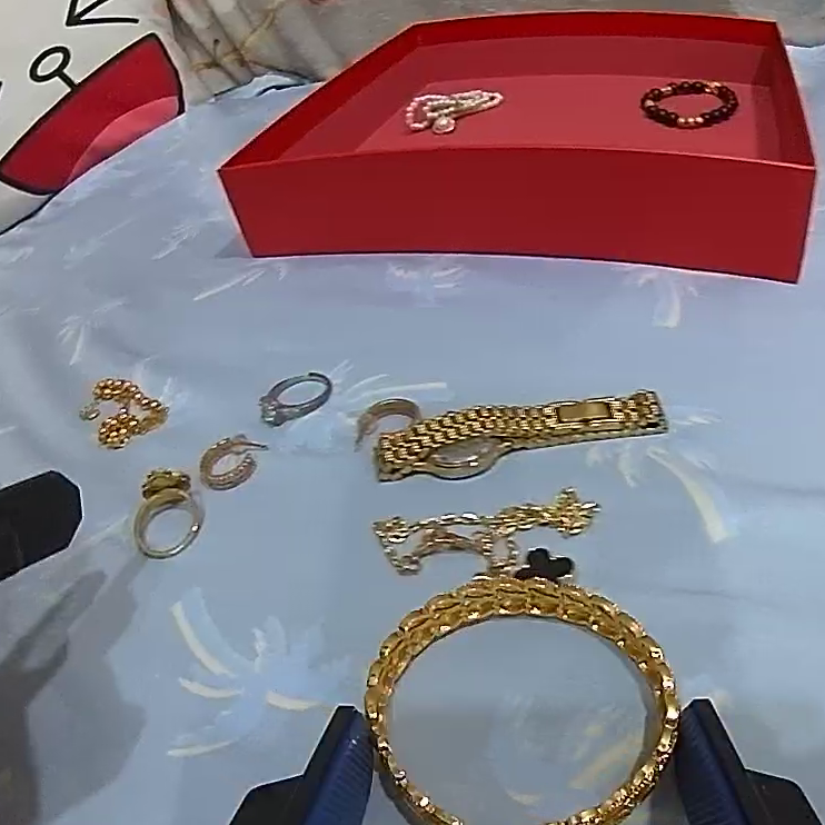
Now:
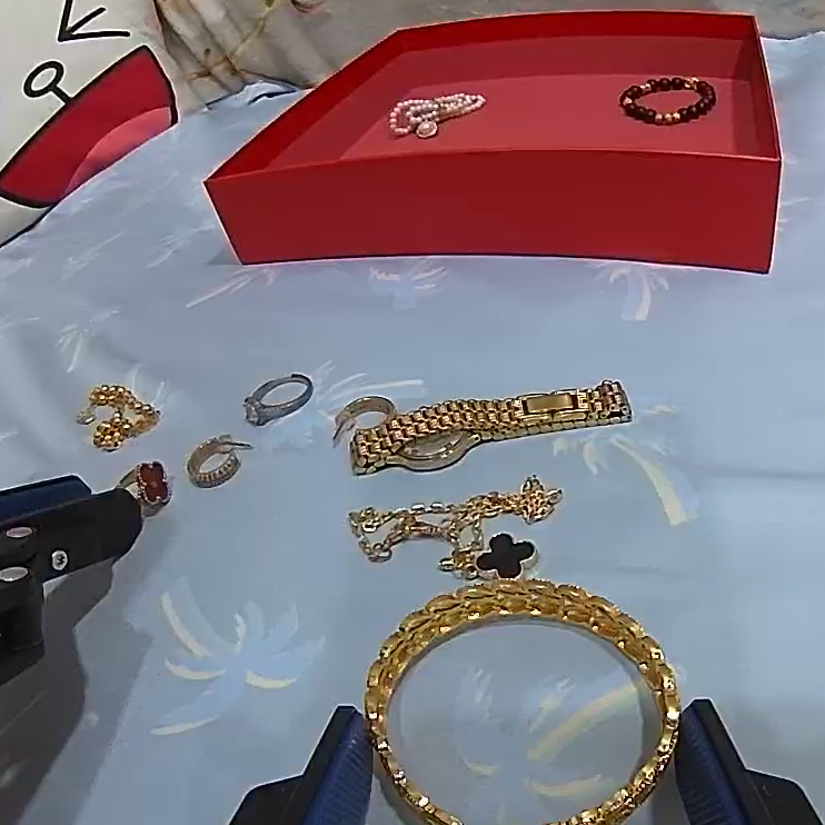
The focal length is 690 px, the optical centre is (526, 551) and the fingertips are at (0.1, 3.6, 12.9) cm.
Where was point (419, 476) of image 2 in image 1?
[448, 484]
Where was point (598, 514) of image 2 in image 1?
[637, 529]
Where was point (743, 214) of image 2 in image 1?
[771, 221]
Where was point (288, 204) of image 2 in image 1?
[302, 196]
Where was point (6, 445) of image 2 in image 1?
[5, 440]
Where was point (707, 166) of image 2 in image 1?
[734, 171]
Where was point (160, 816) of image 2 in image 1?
out of view
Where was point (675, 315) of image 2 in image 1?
[706, 322]
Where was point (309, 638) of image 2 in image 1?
[334, 657]
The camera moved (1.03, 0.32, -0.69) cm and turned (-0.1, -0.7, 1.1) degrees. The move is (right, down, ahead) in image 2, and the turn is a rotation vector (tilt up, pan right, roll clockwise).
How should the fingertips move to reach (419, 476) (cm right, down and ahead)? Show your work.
Match in image 1: (448, 484)
Lens distortion: small
Without the rotation = (448, 484) rotated by (0.1, 0.7, -1.1) degrees = (455, 484)
Disparity in x = 455 - 419 = 36 px
Pixels from centre = 455 - 526 = -71 px
Depth = (focal length * move right - pixels from centre * move ahead) / disparity = (690 * 1.03 - (-71) * (-0.69)) / 36 = (710.7 - 48.99) / 36 = 661.71 / 36 = 18.4 cm
Right of the camera = (x - centre x) * depth / focal length = (419 - 526) * 18.4 / 690 = -2.9 cm
Down from the camera = (y - centre y) * depth / focal length = (476 - 551) * 18.4 / 690 = -2.0 cm
Offset = (right, down, depth) - fingertips = (-2.9, -2.0, 18.4) - (0.1, 3.6, 12.9) = (-3.0, -5.6, 5.5) cm
If I closed now, would that point be between the fingertips? no
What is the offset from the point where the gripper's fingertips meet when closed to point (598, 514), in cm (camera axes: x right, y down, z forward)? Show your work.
Match in image 1: (637, 529)
Lens distortion: small
Without the rotation = (637, 529) rotated by (0.1, 0.7, -1.1) degrees = (645, 526)
Disparity in x = 645 - 598 = 47 px
Pixels from centre = 645 - 526 = 119 px
Depth = (focal length * move right - pixels from centre * move ahead) / disparity = (690 * 1.03 - 119 * (-0.69)) / 47 = (710.7 - (-82.11)) / 47 = 792.81 / 47 = 16.9 cm
Right of the camera = (x - centre x) * depth / focal length = (598 - 526) * 16.9 / 690 = 1.8 cm
Down from the camera = (y - centre y) * depth / focal length = (514 - 551) * 16.9 / 690 = -0.9 cm
Offset = (right, down, depth) - fingertips = (1.8, -0.9, 16.9) - (0.1, 3.6, 12.9) = (1.7, -4.5, 4.0) cm
If I closed now, would that point be between the fingertips? no
